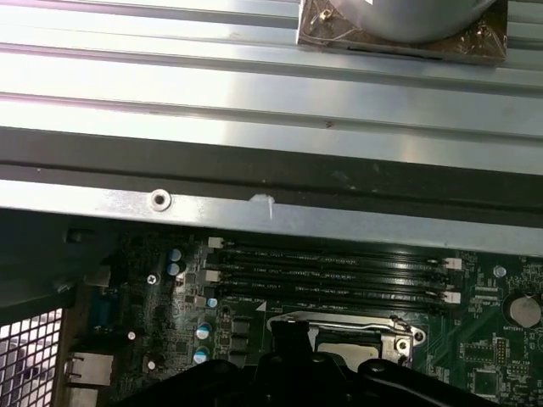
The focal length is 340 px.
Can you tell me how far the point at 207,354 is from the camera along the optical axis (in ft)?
0.689

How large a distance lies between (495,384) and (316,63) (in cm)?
25.5

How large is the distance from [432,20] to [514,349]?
0.229m

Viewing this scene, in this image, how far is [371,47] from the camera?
256 millimetres

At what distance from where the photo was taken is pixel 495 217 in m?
0.075

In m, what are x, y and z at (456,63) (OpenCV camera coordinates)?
(0.147, -0.113, 0.260)

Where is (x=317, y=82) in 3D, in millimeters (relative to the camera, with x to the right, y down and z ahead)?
(37, -96, 259)

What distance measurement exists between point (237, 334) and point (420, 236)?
16.8 centimetres

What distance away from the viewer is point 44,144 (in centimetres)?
7.5

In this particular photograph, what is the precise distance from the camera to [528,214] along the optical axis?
0.075 metres

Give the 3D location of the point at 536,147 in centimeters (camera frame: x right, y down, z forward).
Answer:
(20.4, -4.6, 25.4)

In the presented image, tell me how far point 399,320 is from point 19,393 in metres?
0.208

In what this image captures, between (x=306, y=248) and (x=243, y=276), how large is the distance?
0.149ft

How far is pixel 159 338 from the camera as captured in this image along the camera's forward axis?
216 mm

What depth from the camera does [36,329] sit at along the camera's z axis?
161mm

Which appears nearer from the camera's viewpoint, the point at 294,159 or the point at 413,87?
the point at 294,159

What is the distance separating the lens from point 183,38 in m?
0.262

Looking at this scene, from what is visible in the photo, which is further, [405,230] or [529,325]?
[529,325]

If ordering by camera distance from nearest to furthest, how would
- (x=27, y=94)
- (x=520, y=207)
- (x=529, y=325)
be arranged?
1. (x=520, y=207)
2. (x=529, y=325)
3. (x=27, y=94)

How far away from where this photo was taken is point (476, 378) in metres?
0.215

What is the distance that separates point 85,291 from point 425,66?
0.944 ft

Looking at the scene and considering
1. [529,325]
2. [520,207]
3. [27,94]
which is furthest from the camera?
[27,94]

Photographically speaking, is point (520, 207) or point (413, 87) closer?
point (520, 207)
